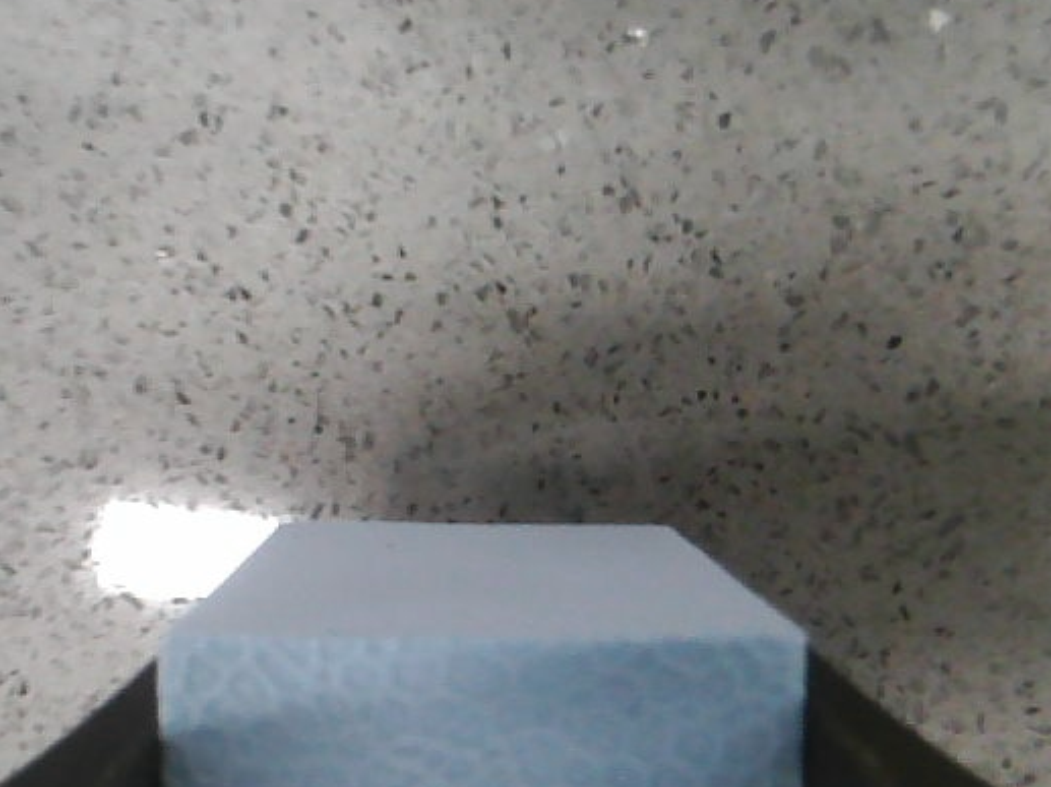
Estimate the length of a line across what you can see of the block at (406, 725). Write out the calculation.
True span ~ 5.8 cm
Opposite edges: (159, 725), (801, 725)
Span in pixels = 801 - 159 = 642 px
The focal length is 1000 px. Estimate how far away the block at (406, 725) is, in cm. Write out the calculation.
Depth = focal length * true span / span in pixels = 1000 * 5.8 / 642 = 9.0 cm
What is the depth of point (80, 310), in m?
0.177
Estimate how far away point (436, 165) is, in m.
0.169
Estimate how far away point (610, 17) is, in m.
0.165
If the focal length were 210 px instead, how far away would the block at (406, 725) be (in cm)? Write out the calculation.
Depth = focal length * true span / span in pixels = 210 * 5.8 / 642 = 1.9 cm
